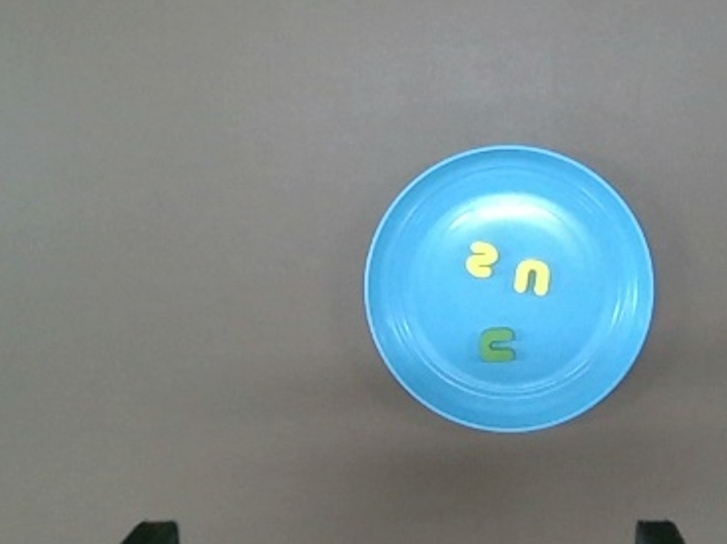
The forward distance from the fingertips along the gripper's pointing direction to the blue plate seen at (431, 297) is 38.5 centimeters.
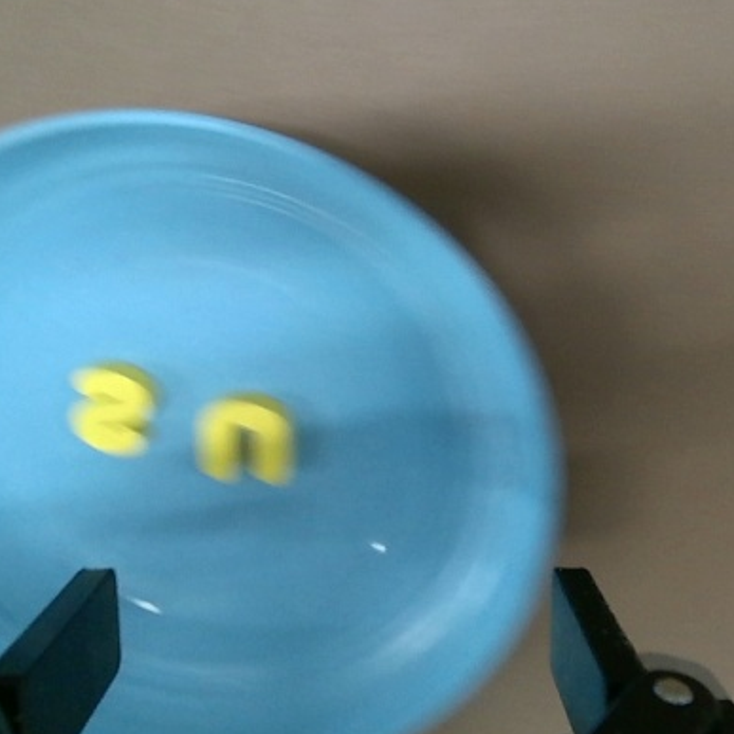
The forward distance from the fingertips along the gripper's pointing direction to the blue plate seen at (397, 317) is 2.9 centimeters.
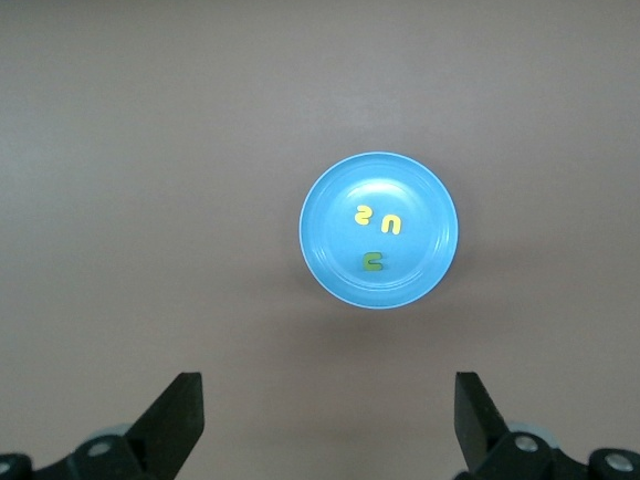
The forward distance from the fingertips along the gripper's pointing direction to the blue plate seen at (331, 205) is 39.2 centimeters.
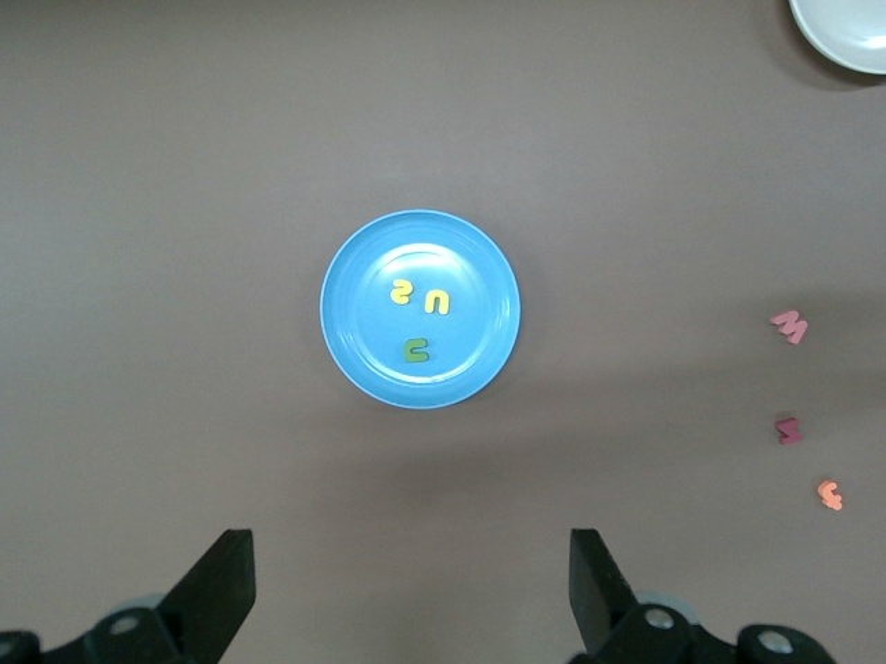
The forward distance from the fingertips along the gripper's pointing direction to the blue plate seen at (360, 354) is 38.7 centimeters.
